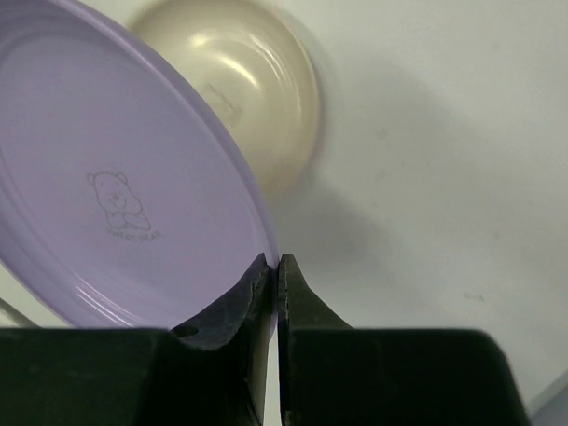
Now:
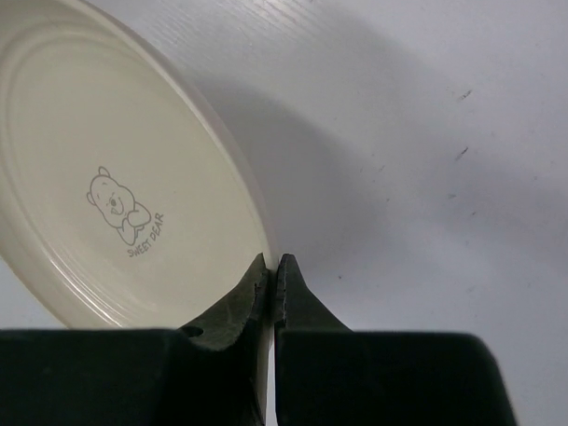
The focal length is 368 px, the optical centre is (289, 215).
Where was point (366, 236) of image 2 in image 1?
[310, 227]
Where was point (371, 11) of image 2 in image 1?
[320, 67]
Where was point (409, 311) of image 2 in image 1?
[341, 291]
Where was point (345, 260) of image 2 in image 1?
[293, 245]
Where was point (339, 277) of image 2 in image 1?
hidden
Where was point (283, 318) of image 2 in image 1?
on the gripper
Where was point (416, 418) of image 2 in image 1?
on the gripper
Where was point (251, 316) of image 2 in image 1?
on the gripper
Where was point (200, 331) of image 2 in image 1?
on the gripper
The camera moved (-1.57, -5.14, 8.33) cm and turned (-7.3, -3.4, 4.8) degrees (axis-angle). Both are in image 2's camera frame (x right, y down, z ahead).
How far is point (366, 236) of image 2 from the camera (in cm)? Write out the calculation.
Match in image 1: (310, 227)
Lens distortion: small
With the camera's turn undone = (310, 227) rotated by (7.3, 3.4, -4.8) degrees = (331, 177)
Parallax in y = 177 - 236 = -59 px
Pixels from centre = 177 - 215 = -38 px
Depth = (focal length * move down - pixels from centre * move ahead) / parallax = (368 * (-5.14) - (-38) * 8.33) / (-59) = (-1891.52 - (-316.54)) / (-59) = -1574.98 / (-59) = 26.7 cm
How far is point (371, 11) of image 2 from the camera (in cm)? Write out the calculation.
Match in image 1: (320, 67)
Lens distortion: small
With the camera's turn undone = (320, 67) rotated by (7.3, 3.4, -4.8) degrees = (329, 5)
Parallax in x = 329 - 371 = -42 px
Pixels from centre = 329 - 289 = 40 px
Depth = (focal length * move right - pixels from centre * move ahead) / parallax = (368 * (-1.57) - 40 * 8.33) / (-42) = (-577.76 - 333.2) / (-42) = -910.96 / (-42) = 21.7 cm
